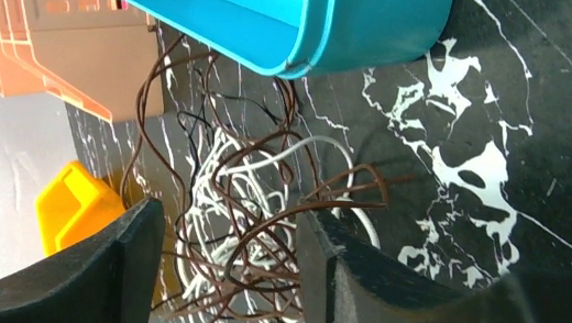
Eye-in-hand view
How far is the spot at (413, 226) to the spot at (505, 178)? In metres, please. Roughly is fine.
about 0.04 m
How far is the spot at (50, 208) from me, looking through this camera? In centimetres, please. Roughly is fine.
about 54 cm
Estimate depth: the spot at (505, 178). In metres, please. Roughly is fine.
about 0.15 m
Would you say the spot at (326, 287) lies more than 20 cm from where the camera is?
no
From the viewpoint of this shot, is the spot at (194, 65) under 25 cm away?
no
